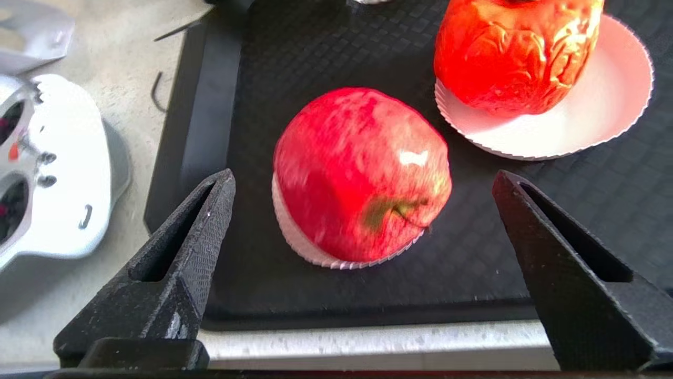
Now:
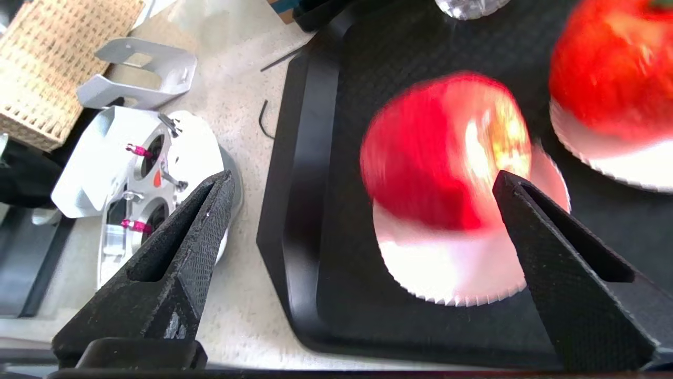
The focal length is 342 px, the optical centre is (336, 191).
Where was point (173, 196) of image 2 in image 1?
[34, 170]
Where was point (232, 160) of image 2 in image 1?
[119, 136]
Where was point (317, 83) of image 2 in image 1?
[218, 56]
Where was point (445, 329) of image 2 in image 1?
[341, 294]
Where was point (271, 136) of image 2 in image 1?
[164, 109]
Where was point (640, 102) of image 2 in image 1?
[501, 80]
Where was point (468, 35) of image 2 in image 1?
[367, 19]
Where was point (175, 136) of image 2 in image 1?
[39, 102]
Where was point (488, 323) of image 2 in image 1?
[379, 284]
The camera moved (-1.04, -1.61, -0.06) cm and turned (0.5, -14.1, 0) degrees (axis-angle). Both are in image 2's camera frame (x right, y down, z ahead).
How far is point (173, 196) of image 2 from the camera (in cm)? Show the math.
In image 1: (34, 170)
Lens distortion: small
With the camera's turn undone = (34, 170) rotated by (-0.5, 14.1, 0) degrees = (159, 176)
Disparity in y = 176 − 196 = -20 px
Pixels from centre = 176 − 191 = -15 px
Depth = (focal length × move down − pixels from centre × move ahead) ÷ disparity = (342 × (-1.61) − (-15) × (-0.06)) ÷ (-20) = (-550.62 − 0.9) ÷ (-20) = -551.52 ÷ (-20) = 27.6 cm
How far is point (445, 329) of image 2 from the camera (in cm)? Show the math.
In image 1: (341, 294)
Lens distortion: small
With the camera's turn undone = (341, 294) rotated by (-0.5, 14.1, 0) degrees = (427, 301)
Disparity in y = 301 − 329 = -28 px
Pixels from centre = 301 − 191 = 110 px
Depth = (focal length × move down − pixels from centre × move ahead) ÷ disparity = (342 × (-1.61) − 110 × (-0.06)) ÷ (-28) = (-550.62 − (-6.6)) ÷ (-28) = -544.02 ÷ (-28) = 19.4 cm
